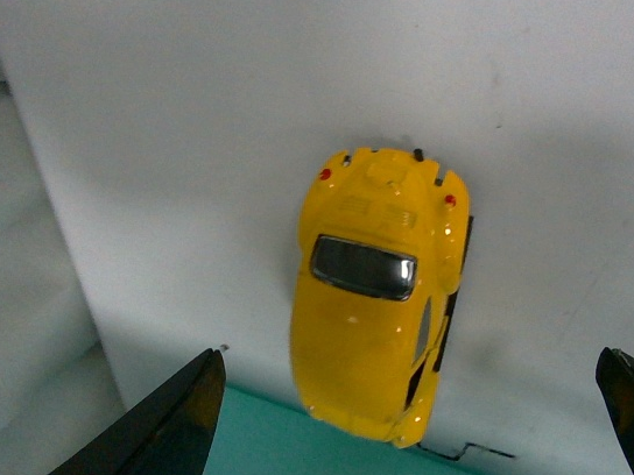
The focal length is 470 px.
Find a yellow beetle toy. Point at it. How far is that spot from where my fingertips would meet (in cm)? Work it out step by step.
Where the fingertips would meet: at (402, 352), depth ≈ 10.2 cm
Yellow beetle toy: at (377, 293), depth ≈ 10.5 cm
Ahead = object depth - fingertip depth = 10.5 - 10.2 = 0.3 cm
Right of the fingertips ≈ -0.6 cm
Down from the fingertips ≈ -1.2 cm
Total distance = √(ahead² + right² + down²) = √(0.3² + (-0.6)² + (-1.2)²) = 1.4 cm
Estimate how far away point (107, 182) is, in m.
0.167
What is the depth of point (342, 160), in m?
0.120
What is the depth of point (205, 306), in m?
0.185
